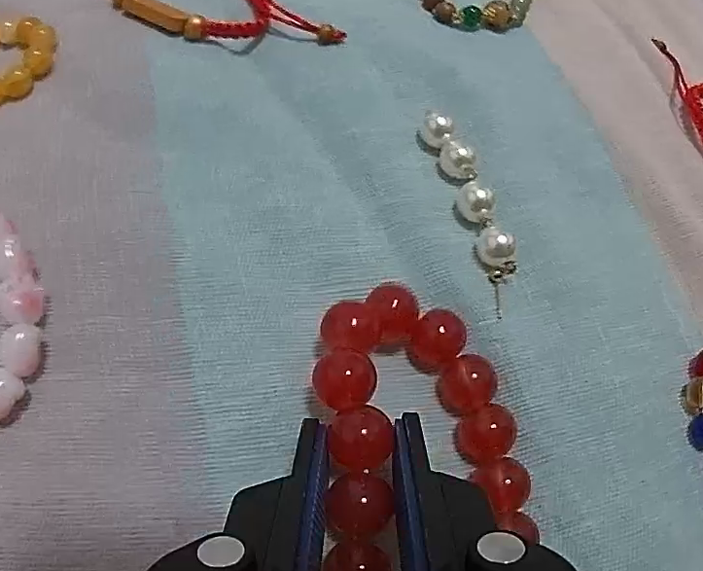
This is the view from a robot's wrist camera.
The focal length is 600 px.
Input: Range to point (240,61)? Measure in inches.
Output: It's 7.0 in away.
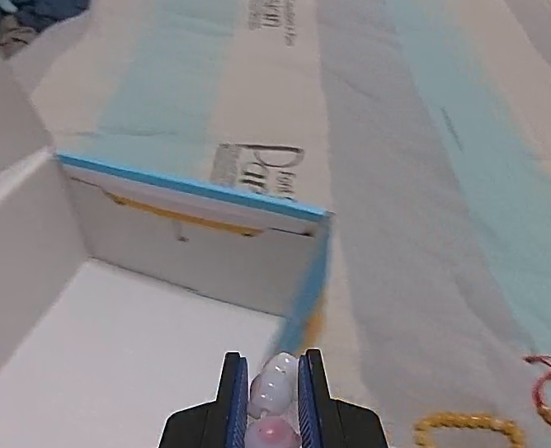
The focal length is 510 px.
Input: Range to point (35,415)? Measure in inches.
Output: It's 12.9 in away.
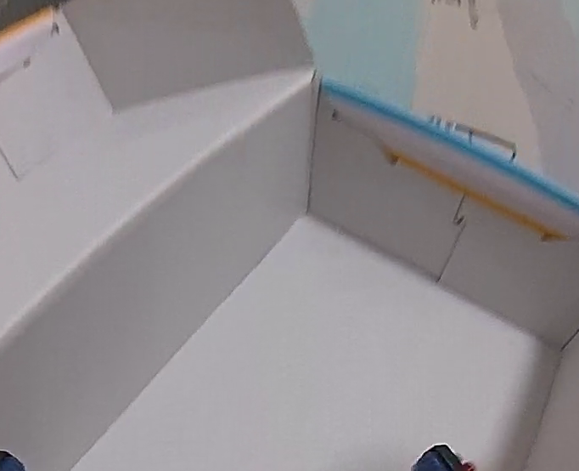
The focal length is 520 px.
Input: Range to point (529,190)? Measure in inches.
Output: It's 11.1 in away.
